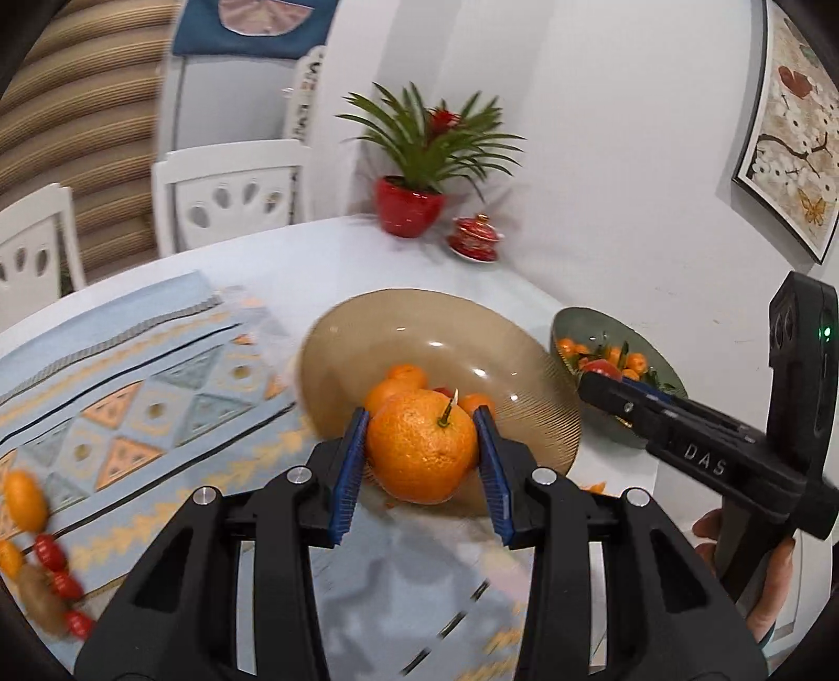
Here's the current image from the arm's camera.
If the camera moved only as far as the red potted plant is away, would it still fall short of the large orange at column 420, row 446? no
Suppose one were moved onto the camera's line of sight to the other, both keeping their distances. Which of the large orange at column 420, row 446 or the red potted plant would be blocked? the red potted plant
